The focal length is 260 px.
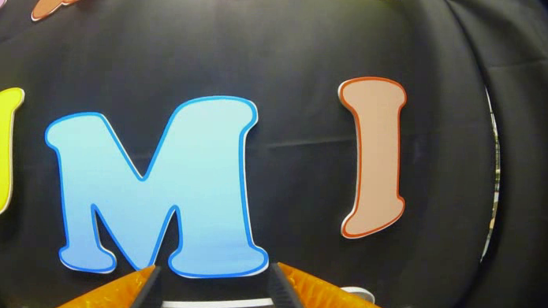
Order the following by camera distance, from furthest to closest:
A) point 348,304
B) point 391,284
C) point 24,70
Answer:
point 391,284 > point 24,70 > point 348,304

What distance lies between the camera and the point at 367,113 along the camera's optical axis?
1.373 ft

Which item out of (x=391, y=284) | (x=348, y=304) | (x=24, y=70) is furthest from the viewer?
(x=391, y=284)

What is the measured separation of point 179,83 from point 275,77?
0.152m

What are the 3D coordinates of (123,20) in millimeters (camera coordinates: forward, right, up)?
(347, -259, 290)

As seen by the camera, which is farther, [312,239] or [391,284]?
[391,284]

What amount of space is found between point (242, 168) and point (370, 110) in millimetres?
252

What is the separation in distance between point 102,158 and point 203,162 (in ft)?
0.517

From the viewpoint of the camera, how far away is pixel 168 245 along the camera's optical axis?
1.107 ft

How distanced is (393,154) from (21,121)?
70.4 centimetres

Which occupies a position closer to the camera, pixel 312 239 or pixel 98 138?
pixel 98 138

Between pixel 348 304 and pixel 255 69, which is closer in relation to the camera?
pixel 348 304

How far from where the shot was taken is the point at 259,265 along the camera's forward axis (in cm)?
35.5

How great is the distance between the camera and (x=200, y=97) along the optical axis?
14.18 inches

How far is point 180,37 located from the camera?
1.194 feet

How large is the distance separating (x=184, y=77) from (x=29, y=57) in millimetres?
366

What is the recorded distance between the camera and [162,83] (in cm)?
35.1

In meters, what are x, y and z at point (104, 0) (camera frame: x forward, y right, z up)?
(0.339, -0.318, 0.373)

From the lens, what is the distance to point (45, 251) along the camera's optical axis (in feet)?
0.973

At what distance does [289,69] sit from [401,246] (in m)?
0.463

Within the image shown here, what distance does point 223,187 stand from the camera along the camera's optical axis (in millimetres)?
359

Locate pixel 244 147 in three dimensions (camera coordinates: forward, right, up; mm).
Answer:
(368, -43, 10)

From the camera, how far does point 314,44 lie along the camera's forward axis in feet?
1.351
